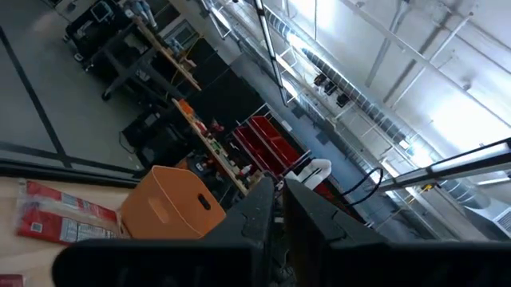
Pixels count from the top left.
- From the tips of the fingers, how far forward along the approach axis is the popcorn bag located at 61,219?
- 9.5 in.
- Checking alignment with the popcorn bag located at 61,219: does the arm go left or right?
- Left.
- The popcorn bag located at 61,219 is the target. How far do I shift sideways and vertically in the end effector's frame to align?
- 12.6 in left, 7.5 in down.
